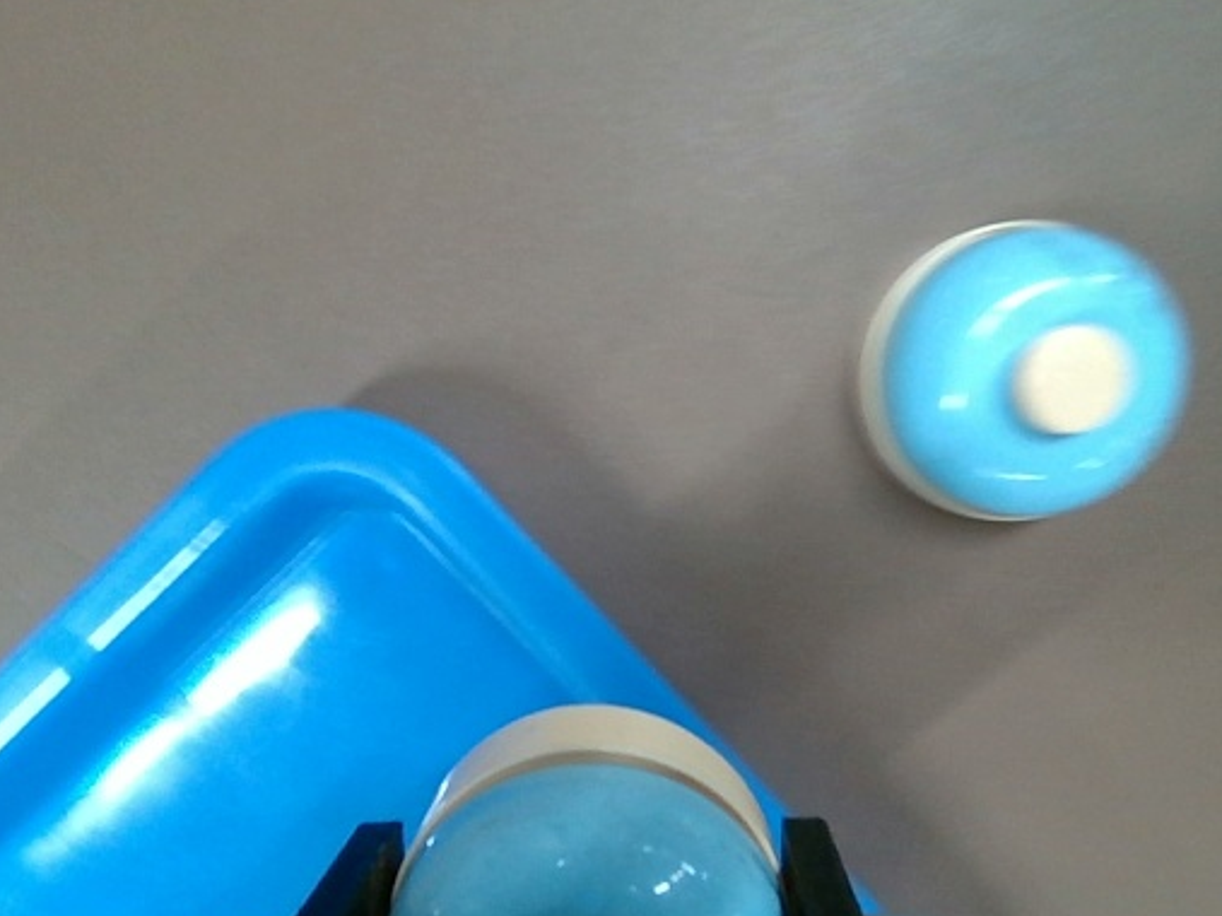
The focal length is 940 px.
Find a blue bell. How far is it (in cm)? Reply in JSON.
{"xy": [586, 895], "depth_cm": 11.8}
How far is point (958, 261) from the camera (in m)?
0.19
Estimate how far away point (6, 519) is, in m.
0.22
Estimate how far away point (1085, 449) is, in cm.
17.5
